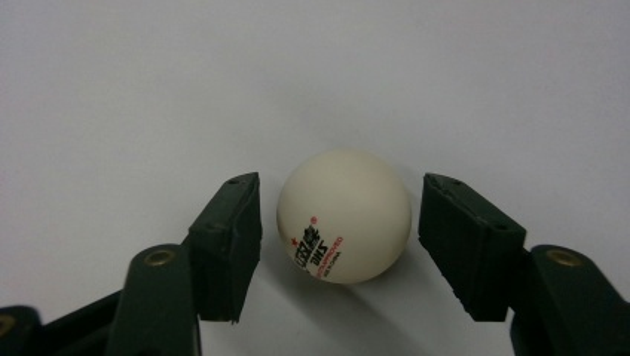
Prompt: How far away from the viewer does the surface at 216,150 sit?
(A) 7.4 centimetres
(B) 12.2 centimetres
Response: B

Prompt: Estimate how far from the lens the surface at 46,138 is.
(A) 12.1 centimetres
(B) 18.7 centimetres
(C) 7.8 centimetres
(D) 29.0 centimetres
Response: A

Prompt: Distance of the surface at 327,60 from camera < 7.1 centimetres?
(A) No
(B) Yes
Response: A

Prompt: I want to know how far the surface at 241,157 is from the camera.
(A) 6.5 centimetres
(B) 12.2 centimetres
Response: B

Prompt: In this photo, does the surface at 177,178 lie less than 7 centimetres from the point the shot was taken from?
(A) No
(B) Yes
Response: A

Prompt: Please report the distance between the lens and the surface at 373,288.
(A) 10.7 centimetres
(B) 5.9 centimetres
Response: A

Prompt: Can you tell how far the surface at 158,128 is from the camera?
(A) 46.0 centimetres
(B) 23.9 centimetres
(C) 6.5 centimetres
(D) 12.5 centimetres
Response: D

